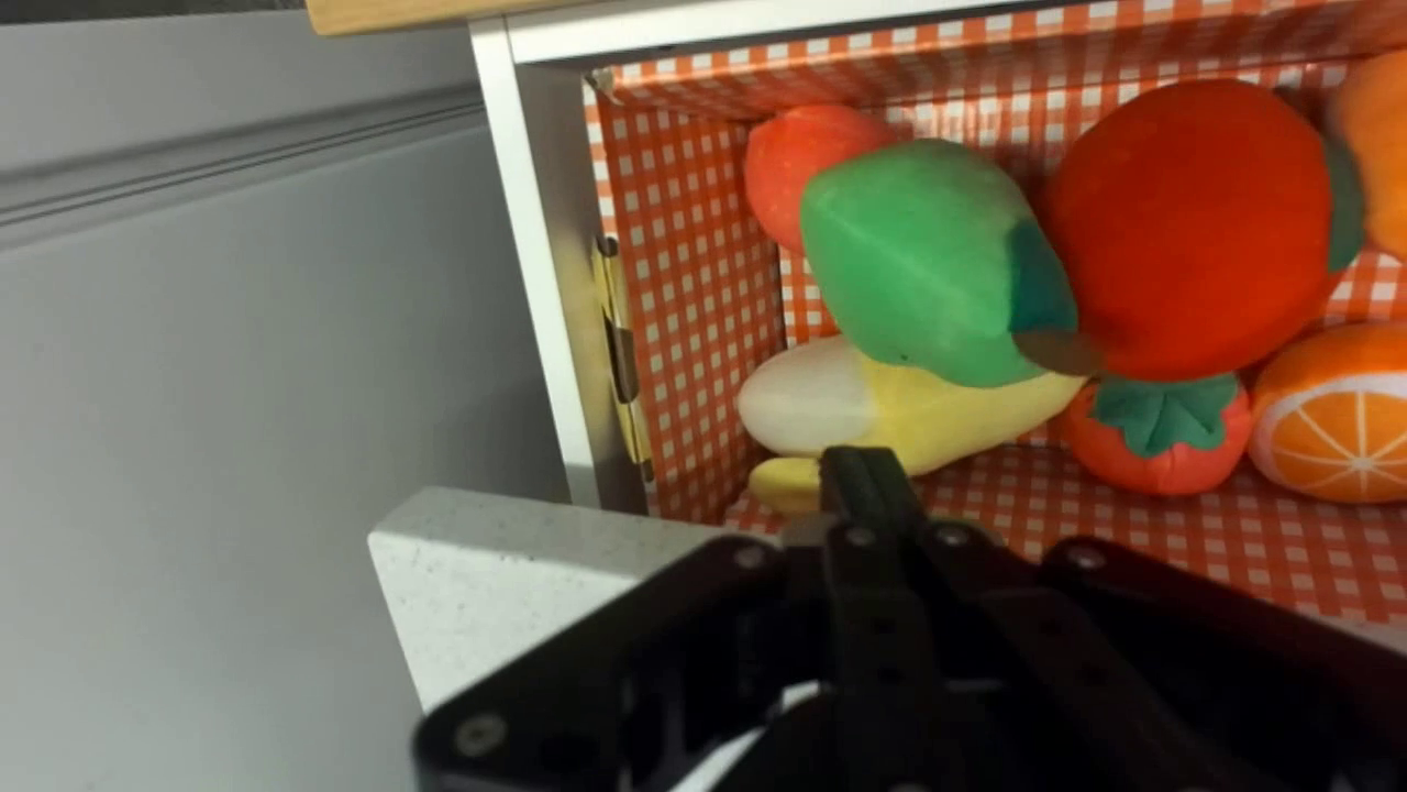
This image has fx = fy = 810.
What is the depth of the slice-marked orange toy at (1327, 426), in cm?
25.3
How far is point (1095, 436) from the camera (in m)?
0.266
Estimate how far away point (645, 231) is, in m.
0.255
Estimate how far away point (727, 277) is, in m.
0.293
